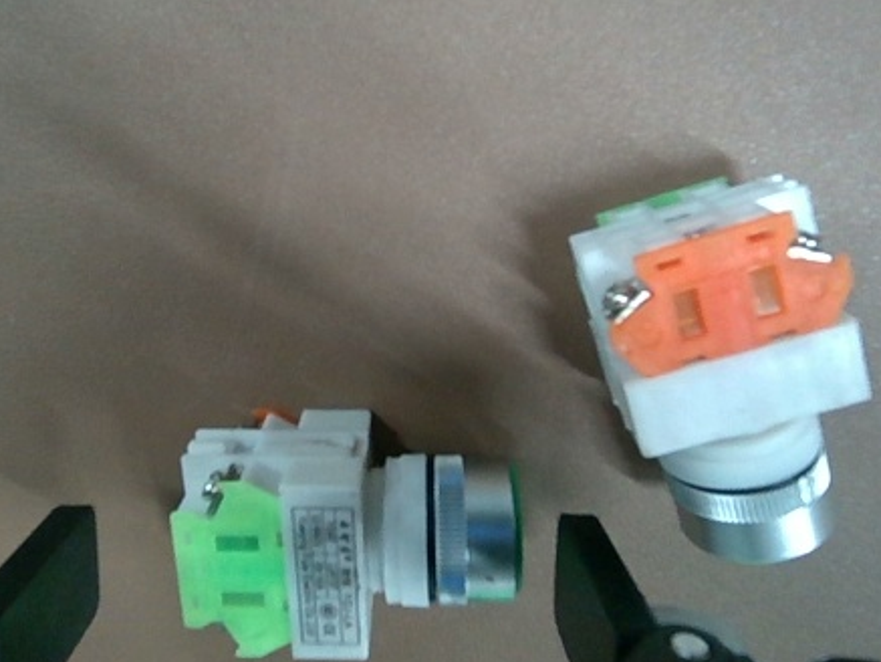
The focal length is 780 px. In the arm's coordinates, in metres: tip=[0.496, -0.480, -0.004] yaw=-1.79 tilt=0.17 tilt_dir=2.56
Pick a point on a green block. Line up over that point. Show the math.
Green block: pixel (253, 566)
Where the gripper would land: (328, 558)
Gap right in the image ≈ -0.010 m
Gap up in the image ≈ 0.014 m
Image right, in the arm's axes = (cos(yaw), sin(yaw)) = (cos(-1.79), sin(-1.79)) = (-0.217, -0.976)
Image up, in the arm's axes = (-sin(yaw), cos(yaw)) = (0.976, -0.217)
Move = gap right × image right + gap up × image up = -0.010 × (-0.217, -0.976) + 0.014 × (0.976, -0.217) = (0.016, 0.007) m
New position = tip + move = (0.496, -0.480) + (0.016, 0.007) = (0.512, -0.473) m
Distance to move = √(0.016² + 0.007²) = 0.017 m
Lined up before moving (within 0.02 m)? 0.017 < 0.02, so yes
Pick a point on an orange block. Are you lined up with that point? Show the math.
Orange block: pixel (722, 346)
Where the gripper would land: (328, 558)
Gap right in the image ≈ 0.066 m
Gap up in the image ≈ 0.057 m
Image right, in the arm's axes = (cos(yaw), sin(yaw)) = (cos(-1.79), sin(-1.79)) = (-0.217, -0.976)
Image up, in the arm's axes = (-sin(yaw), cos(yaw)) = (0.976, -0.217)
Move = gap right × image right + gap up × image up = 0.066 × (-0.217, -0.976) + 0.057 × (0.976, -0.217) = (0.041, -0.077) m
New position = tip + move = (0.496, -0.480) + (0.041, -0.077) = (0.537, -0.557) m
Distance to move = √(0.041² + (-0.077)²) = 0.087 m
Lined up (within 0.02 m)? 0.087 ≥ 0.02, so no
